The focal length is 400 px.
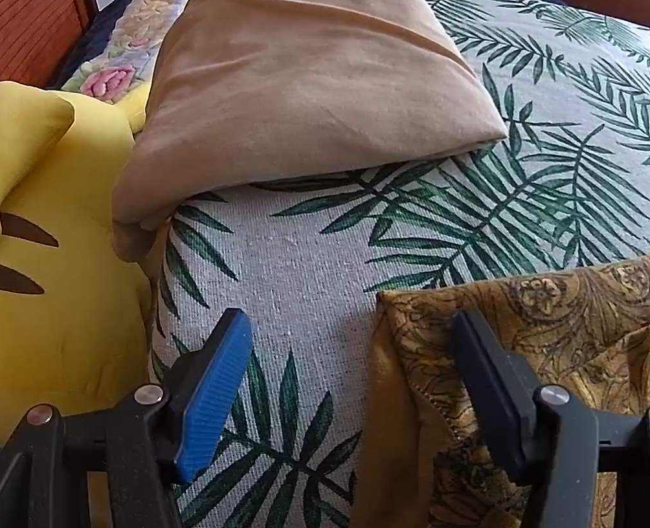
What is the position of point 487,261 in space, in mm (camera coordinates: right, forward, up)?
(59, 137, 0)

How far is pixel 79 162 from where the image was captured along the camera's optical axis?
0.316 meters

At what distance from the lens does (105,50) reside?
63.6 centimetres

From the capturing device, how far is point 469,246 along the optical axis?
14.0 cm

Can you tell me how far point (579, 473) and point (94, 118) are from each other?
17.37 inches

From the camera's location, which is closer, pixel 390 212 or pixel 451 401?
pixel 451 401

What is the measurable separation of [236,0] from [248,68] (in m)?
0.070

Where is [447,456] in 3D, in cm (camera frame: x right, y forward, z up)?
(3.1, 9.3, -5.1)

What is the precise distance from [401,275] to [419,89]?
7.9 centimetres

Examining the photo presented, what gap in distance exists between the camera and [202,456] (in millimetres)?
76

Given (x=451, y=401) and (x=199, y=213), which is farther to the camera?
(x=199, y=213)

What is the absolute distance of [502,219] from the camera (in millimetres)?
146

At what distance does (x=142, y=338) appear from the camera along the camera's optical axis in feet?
1.081

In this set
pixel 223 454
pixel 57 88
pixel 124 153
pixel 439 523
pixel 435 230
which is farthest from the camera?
pixel 57 88

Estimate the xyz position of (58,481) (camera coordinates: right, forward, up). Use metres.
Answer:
(-0.051, 0.055, -0.043)

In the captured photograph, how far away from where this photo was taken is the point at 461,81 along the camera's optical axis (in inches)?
6.13

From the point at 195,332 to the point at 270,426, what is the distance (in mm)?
39

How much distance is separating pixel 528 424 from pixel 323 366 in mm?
66

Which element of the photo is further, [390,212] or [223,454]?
[390,212]

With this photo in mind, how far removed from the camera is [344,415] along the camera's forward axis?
11.3cm

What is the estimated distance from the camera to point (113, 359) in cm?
27.7

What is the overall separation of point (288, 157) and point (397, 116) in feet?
0.151

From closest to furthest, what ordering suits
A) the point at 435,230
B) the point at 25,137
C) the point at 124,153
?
the point at 435,230
the point at 25,137
the point at 124,153
